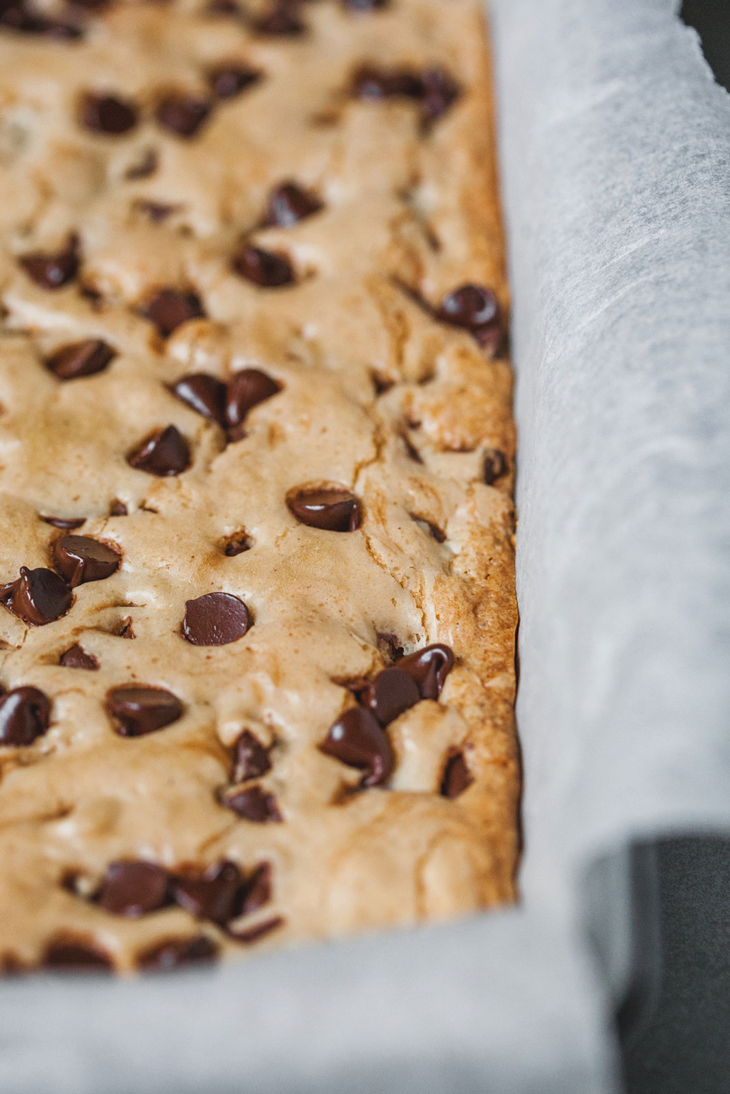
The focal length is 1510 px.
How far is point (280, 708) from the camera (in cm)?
23.8
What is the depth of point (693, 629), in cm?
20.0
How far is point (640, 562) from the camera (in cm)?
21.1
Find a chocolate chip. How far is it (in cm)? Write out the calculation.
Location: (177, 954)
Opposite edges: (137, 962), (215, 945)
Size in pixels = √((215 − 137)² + (962 − 945)²) = 80 px
Real size ≈ 1.1 cm
Distance = focal length × real size ÷ size in pixels = 1510 × 1.1 ÷ 80 = 20.8 cm
